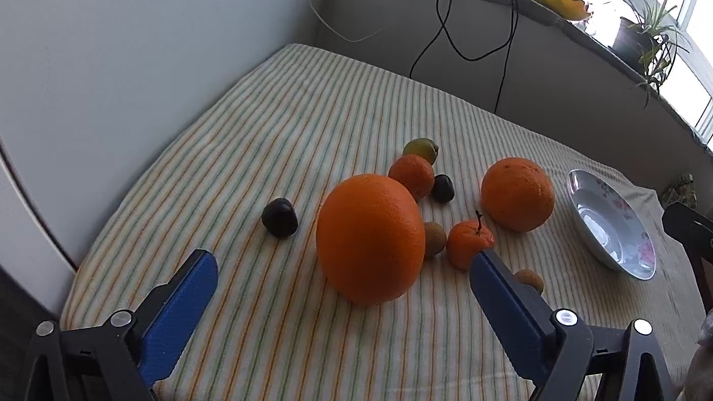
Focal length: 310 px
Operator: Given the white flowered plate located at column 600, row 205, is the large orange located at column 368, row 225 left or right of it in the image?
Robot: left
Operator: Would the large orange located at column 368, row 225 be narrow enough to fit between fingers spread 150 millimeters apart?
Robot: yes
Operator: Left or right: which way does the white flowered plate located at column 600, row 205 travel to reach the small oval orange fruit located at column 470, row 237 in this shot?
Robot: left
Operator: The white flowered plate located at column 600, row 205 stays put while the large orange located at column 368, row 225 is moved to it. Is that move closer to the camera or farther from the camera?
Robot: farther
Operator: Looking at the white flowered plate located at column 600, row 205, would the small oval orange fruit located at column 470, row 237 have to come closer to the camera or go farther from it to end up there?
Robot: farther
